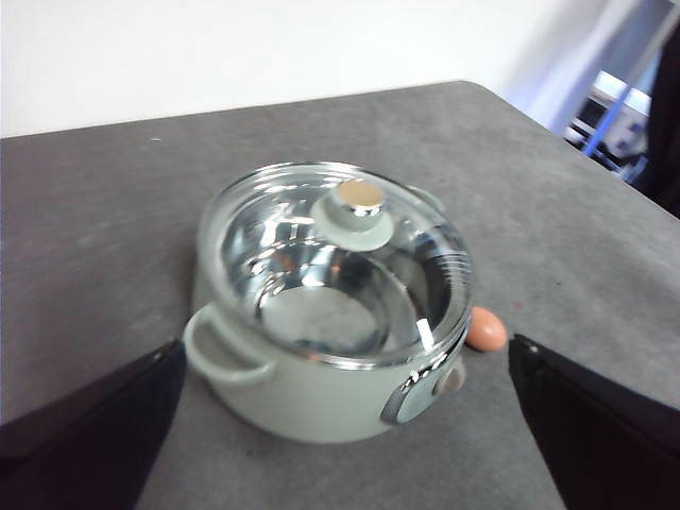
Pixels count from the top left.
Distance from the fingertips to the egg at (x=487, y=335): 16.8 inches.
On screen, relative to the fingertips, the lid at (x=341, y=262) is higher.
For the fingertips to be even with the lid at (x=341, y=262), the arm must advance 14.8 inches.
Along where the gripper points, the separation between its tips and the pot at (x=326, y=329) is 12.4 inches.
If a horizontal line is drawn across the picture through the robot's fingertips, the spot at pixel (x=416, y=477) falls below it.
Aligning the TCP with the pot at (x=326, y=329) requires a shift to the left.
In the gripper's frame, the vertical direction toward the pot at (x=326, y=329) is down.
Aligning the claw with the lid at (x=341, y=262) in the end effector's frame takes 0.3 inches left and 4.7 inches down.
